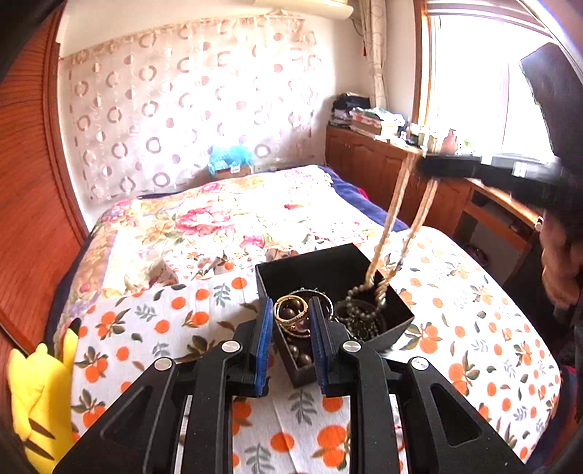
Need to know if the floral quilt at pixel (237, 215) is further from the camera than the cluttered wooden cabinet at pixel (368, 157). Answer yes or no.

no

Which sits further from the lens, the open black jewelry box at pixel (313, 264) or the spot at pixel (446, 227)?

spot at pixel (446, 227)

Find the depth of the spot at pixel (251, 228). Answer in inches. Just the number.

35.7

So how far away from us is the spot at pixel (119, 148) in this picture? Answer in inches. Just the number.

51.9

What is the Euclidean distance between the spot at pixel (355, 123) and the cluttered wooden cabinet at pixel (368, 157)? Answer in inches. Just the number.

13.5

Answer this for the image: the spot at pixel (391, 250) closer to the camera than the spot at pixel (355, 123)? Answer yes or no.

yes

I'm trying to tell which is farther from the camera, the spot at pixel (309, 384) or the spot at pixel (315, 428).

spot at pixel (309, 384)

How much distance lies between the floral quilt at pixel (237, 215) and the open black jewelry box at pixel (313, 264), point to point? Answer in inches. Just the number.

31.2

